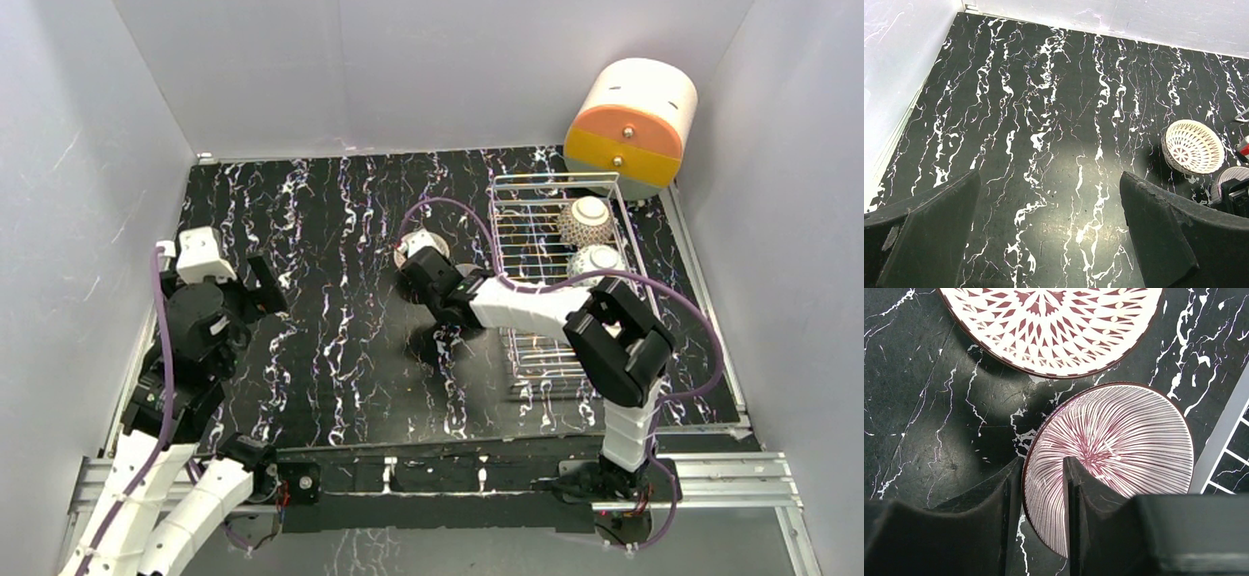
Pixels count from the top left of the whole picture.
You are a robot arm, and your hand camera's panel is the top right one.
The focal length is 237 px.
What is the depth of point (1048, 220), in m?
0.40
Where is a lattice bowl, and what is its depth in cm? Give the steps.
Position in the image: (1193, 145)
Edge pixels: (1162, 147), (1223, 147)
Size in the image = 1223 - 1162 = 61 px
Real size ≈ 11.5 cm
Depth = focal length × real size / size in the image = 237 × 11.5 / 61 = 44.7 cm
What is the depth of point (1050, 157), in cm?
45.2
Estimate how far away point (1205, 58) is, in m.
0.62
